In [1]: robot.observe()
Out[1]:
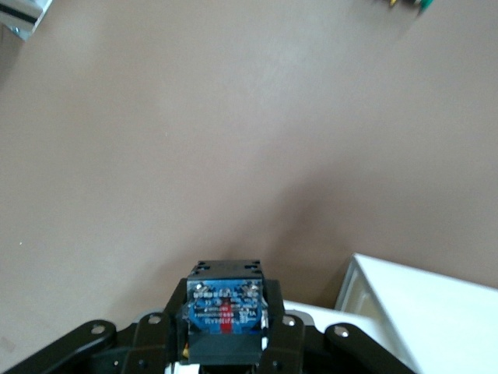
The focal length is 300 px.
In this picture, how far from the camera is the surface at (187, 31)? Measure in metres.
0.409
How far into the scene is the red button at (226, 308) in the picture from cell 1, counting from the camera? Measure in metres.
0.127
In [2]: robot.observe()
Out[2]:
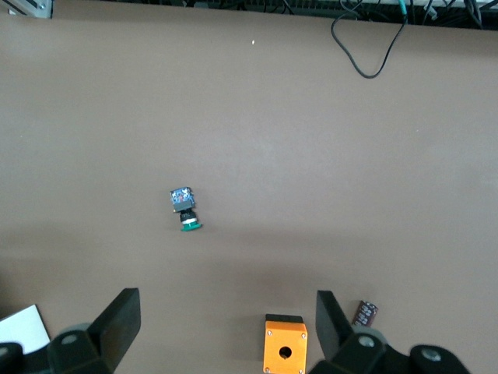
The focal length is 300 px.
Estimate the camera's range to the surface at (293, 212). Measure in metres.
0.572
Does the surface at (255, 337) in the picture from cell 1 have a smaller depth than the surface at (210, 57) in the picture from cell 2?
Yes.
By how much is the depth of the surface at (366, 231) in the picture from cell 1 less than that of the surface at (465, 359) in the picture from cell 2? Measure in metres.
0.120
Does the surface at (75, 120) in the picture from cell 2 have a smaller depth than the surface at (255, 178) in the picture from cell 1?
No.
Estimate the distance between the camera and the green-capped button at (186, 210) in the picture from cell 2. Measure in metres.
0.555
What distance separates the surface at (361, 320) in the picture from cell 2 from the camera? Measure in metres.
0.549
